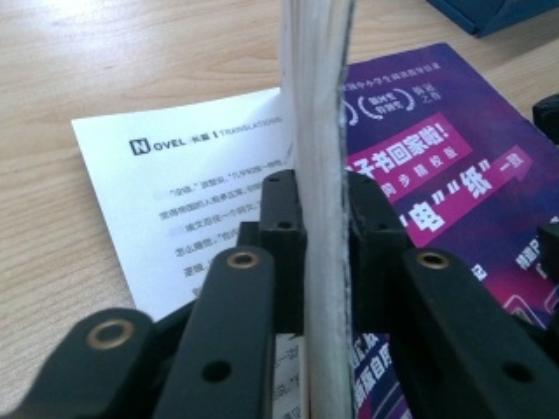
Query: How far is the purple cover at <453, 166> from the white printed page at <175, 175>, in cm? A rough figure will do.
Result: Around 11 centimeters.
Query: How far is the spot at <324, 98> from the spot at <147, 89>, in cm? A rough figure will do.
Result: Around 11 centimeters.
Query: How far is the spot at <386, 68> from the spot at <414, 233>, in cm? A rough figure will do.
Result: Around 9 centimeters.
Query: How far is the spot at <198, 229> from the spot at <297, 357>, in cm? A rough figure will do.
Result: Around 5 centimeters.
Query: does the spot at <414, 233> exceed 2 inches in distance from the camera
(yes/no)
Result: yes
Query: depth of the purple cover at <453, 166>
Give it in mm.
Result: The purple cover at <453, 166> sits about 147 millimeters away.
